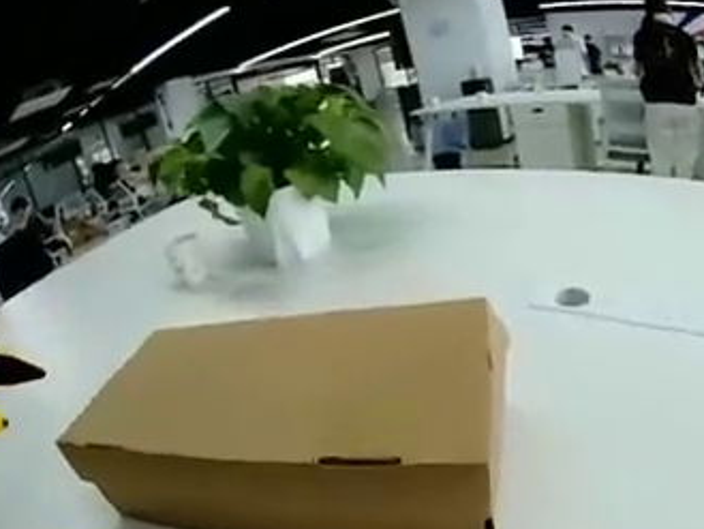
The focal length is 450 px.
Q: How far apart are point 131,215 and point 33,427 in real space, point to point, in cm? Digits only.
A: 549.7
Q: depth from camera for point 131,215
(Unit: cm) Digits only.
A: 532.7
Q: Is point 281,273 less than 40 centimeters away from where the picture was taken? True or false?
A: false
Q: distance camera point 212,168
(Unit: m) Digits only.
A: 0.653
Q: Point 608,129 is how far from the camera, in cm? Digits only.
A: 260.5
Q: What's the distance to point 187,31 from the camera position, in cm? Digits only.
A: 510.9
